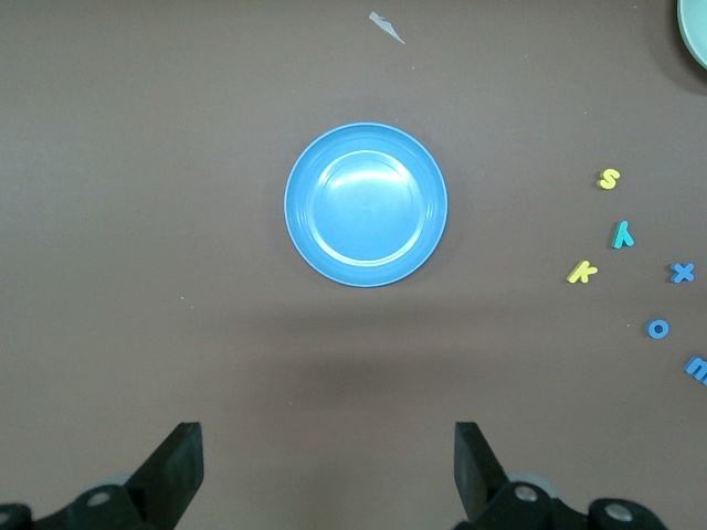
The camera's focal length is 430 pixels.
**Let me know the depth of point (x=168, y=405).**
Estimated at 58.1 cm.

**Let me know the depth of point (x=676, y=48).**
Estimated at 50.7 cm.

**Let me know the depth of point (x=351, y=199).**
Estimated at 53.4 cm.

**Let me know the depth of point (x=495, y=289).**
Estimated at 54.8 cm.

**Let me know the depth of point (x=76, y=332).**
Estimated at 57.3 cm.

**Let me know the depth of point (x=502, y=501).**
Estimated at 10.3 cm.

